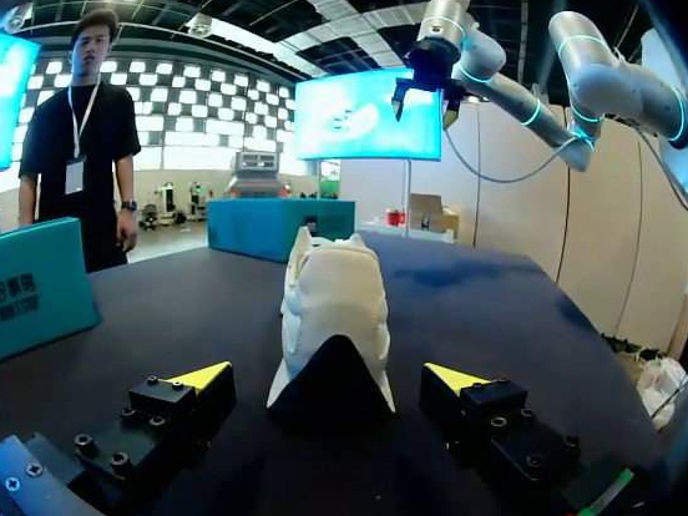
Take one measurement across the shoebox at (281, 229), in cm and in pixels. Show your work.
Physical span ≈ 44.2 cm
Edge pixels: (208, 229), (353, 229)
Span in pixels = 353 - 208 = 145 px
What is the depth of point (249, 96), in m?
6.478
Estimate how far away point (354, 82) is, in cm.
145.1
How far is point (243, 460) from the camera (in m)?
0.124
